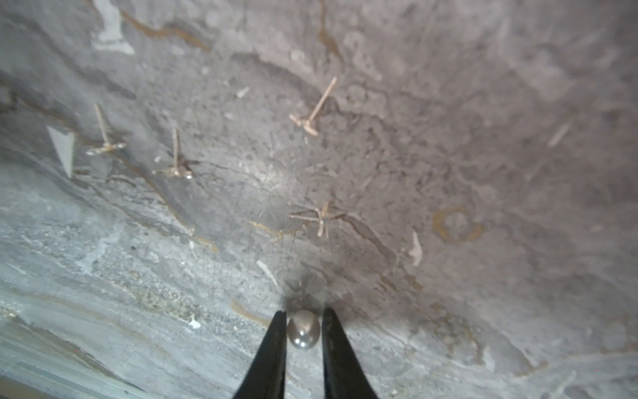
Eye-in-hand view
Q: how far are the fingertips from the pearl earring @ (304, 328)? -> That's about 0.8 cm.
